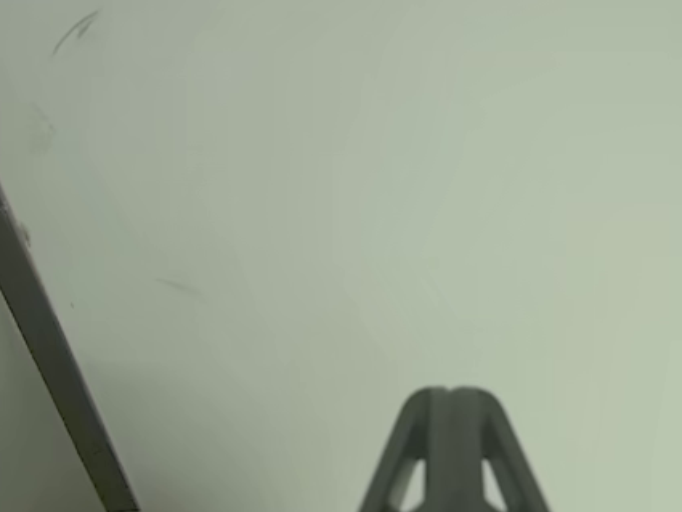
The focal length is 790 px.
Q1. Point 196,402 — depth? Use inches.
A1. 30 inches

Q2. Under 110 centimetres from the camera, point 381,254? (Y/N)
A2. Y

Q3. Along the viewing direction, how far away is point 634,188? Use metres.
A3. 0.56 metres

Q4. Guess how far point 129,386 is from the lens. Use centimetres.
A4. 76 centimetres

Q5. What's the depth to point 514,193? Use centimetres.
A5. 59 centimetres

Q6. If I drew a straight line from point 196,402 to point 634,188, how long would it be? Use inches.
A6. 17 inches

